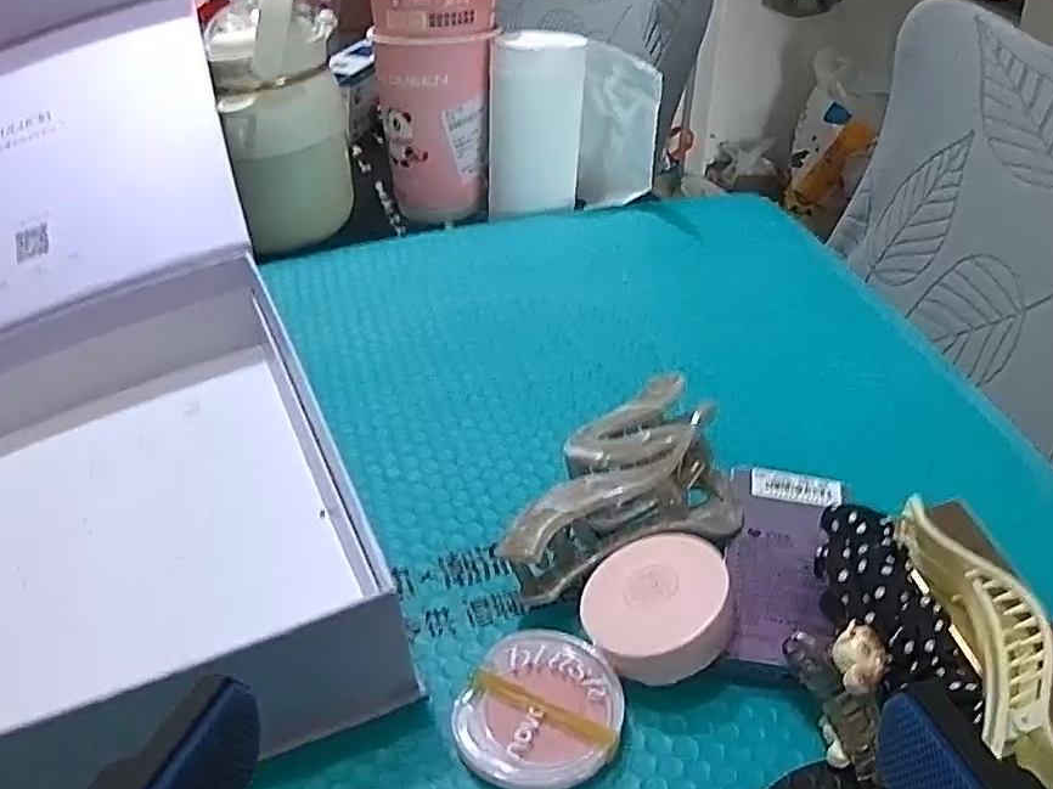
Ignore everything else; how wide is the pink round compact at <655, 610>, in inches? 1.9 in or so.
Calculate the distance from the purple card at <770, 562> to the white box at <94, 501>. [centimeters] Just about 28.2 cm.
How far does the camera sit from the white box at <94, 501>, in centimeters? Roughly 28.2 cm.
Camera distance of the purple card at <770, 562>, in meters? Depth: 0.261 m.
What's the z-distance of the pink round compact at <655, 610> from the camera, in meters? Its depth is about 0.229 m.
